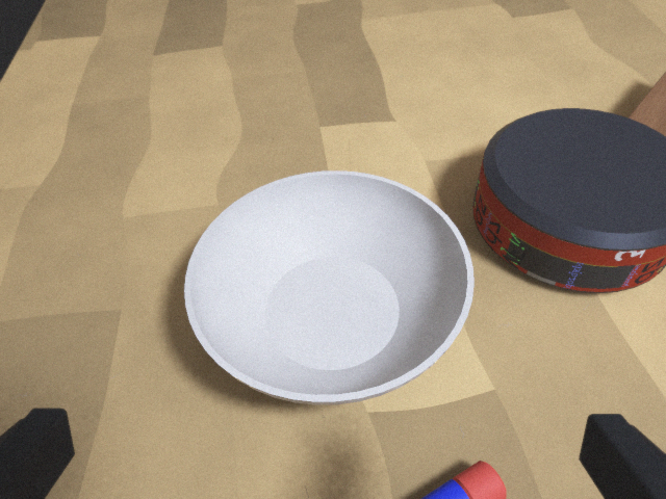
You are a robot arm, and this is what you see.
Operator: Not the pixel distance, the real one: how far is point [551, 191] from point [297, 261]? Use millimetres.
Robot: around 106 millimeters
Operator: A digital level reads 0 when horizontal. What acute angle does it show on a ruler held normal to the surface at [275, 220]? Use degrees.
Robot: around 38°
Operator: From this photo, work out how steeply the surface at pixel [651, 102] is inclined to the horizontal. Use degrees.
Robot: around 0°
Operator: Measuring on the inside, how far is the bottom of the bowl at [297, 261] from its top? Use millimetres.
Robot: around 28 millimeters
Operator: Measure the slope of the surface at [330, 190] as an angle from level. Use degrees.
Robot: around 64°
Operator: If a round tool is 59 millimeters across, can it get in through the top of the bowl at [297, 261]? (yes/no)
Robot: yes
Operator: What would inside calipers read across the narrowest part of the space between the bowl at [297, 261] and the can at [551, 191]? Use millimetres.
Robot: around 23 millimeters
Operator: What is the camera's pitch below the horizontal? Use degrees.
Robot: around 50°
